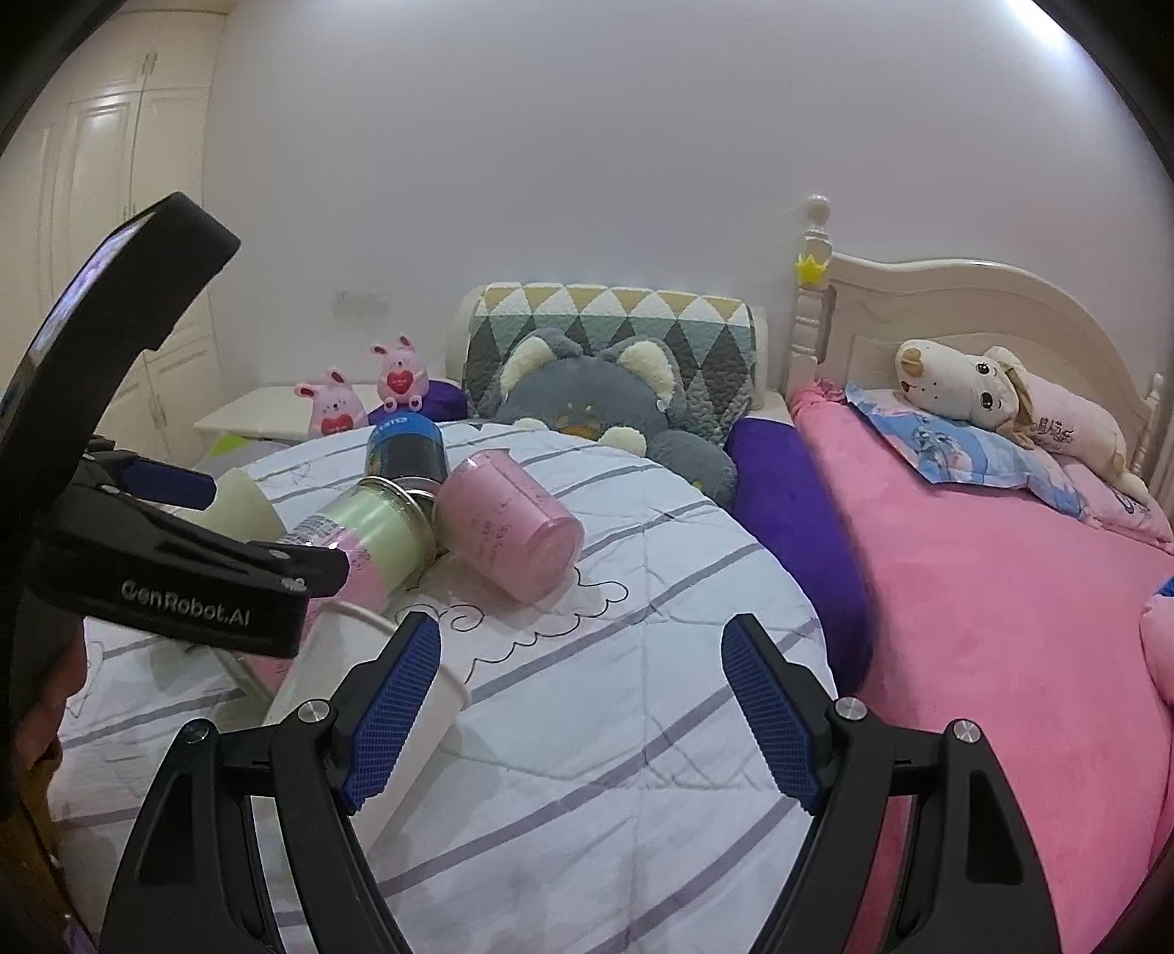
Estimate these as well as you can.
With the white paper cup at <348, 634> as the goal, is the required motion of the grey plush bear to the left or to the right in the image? left
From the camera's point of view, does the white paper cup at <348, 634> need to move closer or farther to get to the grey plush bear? farther
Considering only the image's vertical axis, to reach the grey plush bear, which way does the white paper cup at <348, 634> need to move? up
